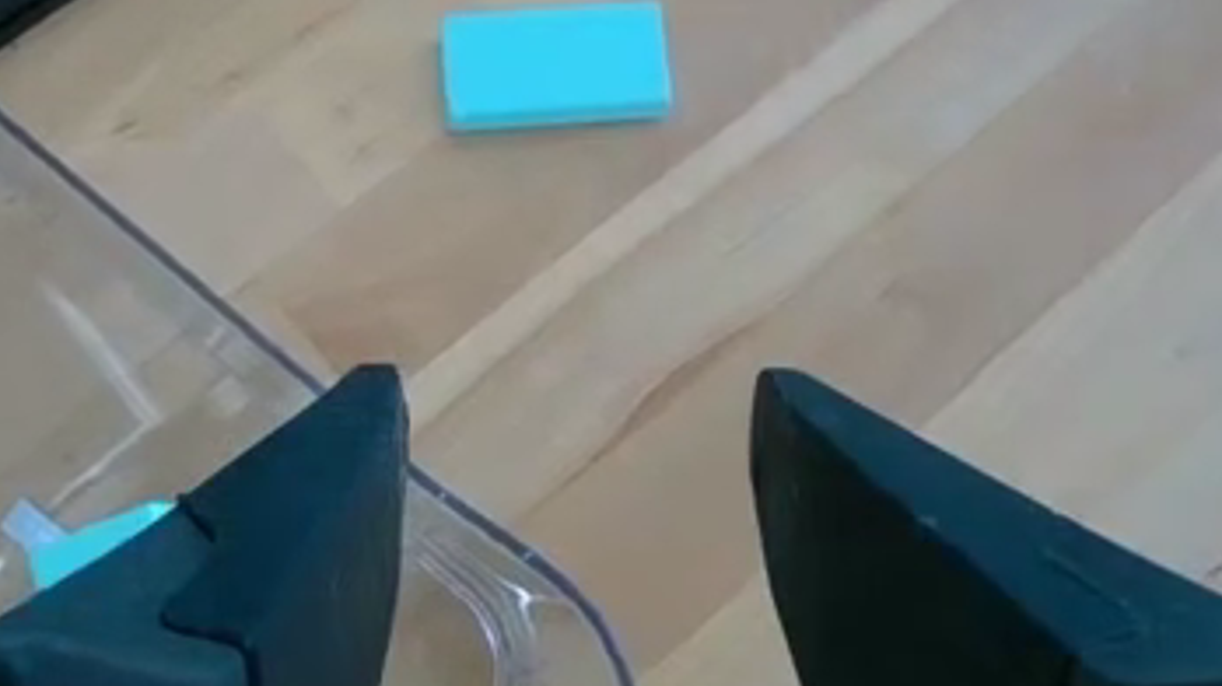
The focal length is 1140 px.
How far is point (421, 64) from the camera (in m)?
0.327
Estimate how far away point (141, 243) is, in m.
0.307
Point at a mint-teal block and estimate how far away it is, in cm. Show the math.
Position in the image: (547, 64)
Edge pixels: (442, 74), (665, 58)
Span in pixels = sqrt((665 - 442)^2 + (74 - 58)^2) = 224 px
Physical span: about 6.2 cm
Distance from the camera = focal length * physical span / span in pixels = 1140 * 6.2 / 224 = 31.6 cm
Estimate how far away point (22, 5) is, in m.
0.325
